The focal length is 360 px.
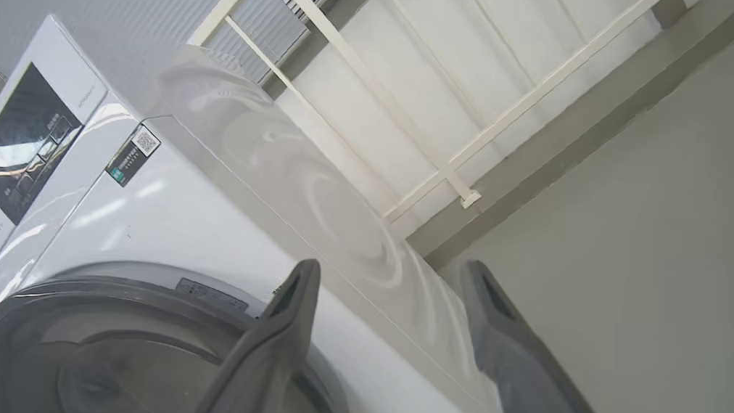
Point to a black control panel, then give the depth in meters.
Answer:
(25, 141), 0.362 meters

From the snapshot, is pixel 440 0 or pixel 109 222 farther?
pixel 440 0

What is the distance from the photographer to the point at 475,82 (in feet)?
3.589

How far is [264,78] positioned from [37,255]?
31.42 inches

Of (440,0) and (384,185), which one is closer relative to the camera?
(440,0)

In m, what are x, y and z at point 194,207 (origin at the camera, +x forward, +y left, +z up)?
(0.351, 0.165, -0.002)

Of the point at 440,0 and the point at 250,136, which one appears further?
the point at 440,0

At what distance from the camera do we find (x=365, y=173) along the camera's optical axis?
1.186 m

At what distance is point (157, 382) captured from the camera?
477 mm

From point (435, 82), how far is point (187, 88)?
81.5 cm

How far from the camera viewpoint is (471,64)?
1.074 metres

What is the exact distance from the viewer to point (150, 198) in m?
0.354

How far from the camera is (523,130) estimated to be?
1.180m

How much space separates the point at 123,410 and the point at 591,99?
1332 millimetres

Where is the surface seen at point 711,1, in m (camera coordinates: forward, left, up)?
(0.953, -0.976, 0.581)

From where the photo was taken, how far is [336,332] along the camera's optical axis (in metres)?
0.390

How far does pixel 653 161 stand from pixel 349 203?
0.720m

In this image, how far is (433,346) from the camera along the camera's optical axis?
49.4 cm
